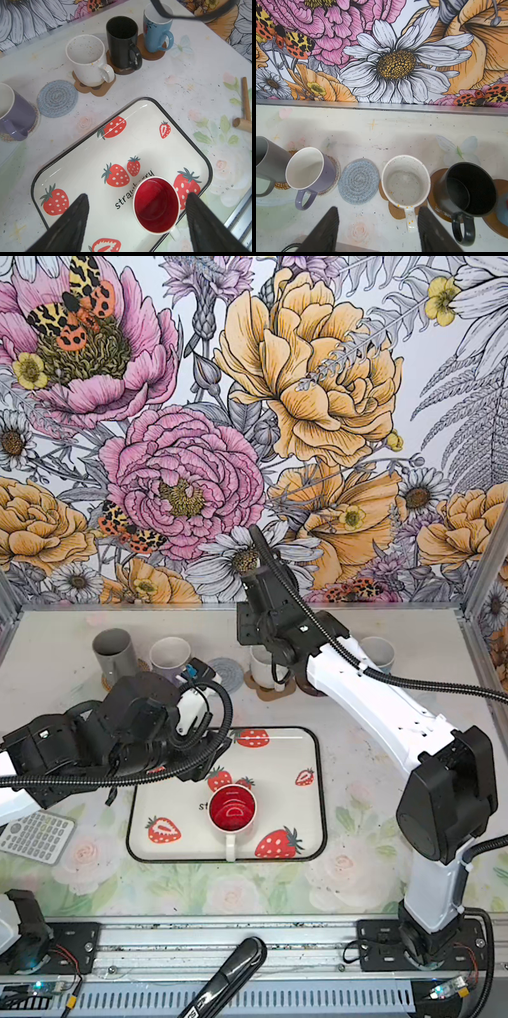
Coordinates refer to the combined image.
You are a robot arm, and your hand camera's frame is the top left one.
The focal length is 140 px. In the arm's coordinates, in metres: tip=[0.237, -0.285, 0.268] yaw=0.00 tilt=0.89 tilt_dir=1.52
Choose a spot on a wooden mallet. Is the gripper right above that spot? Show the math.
Wooden mallet: at (247, 122)
Going straight down, the gripper lands at: (129, 193)
Gap right in the picture ≈ 0.317 m
Gap up in the picture ≈ 0.162 m
Picture right, in the arm's axes = (cos(yaw), sin(yaw)) = (cos(0.00), sin(0.00)) = (1.000, 0.000)
Picture up, in the arm's axes = (-sin(yaw), cos(yaw)) = (0.000, 1.000)
Move = gap right × picture right + gap up × picture up = 0.317 × (1.000, 0.000) + 0.162 × (0.000, 1.000) = (0.317, 0.162) m
Goal = tip + move = (0.237, -0.285) + (0.317, 0.162) = (0.554, -0.123) m
Length of the move = √(0.317² + 0.162²) = 0.356 m
Lined up (within 0.02 m)? 0.356 ≥ 0.02, so no
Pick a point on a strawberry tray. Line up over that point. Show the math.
Strawberry tray: at (81, 166)
Going straight down, the gripper lands at: (129, 193)
Gap right in the picture ≈ -0.115 m
Gap up in the picture ≈ 0.055 m
Picture right, in the arm's axes = (cos(yaw), sin(yaw)) = (cos(0.00), sin(0.00)) = (1.000, 0.000)
Picture up, in the arm's axes = (-sin(yaw), cos(yaw)) = (0.000, 1.000)
Move = gap right × picture right + gap up × picture up = -0.115 × (1.000, 0.000) + 0.055 × (0.000, 1.000) = (-0.115, 0.055) m
Goal = tip + move = (0.237, -0.285) + (-0.115, 0.055) = (0.122, -0.230) m
Length of the move = √((-0.115)² + 0.055²) = 0.127 m
Lined up already (within 0.02 m)? 0.127 ≥ 0.02, so no
